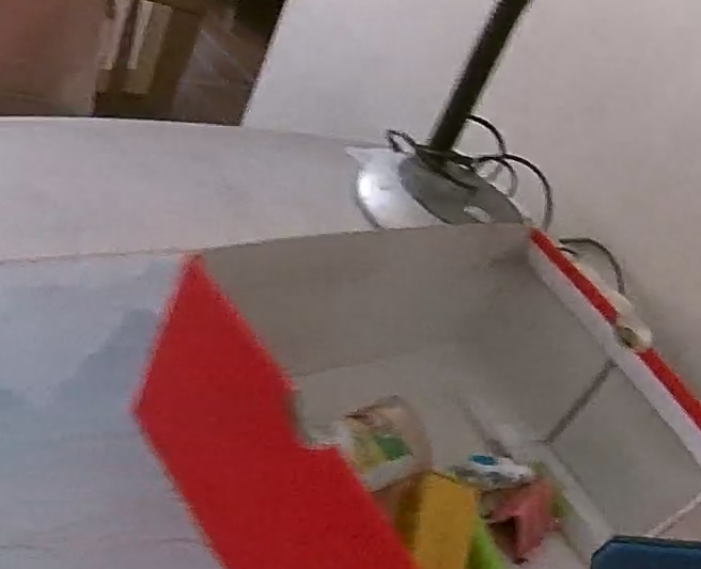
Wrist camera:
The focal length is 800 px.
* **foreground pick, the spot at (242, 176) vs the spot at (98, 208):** The spot at (98, 208)
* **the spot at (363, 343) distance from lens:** 503 mm
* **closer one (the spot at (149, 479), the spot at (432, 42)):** The spot at (149, 479)
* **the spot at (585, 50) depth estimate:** 874 mm
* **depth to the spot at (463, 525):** 380 mm
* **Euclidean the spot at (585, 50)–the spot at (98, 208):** 606 mm
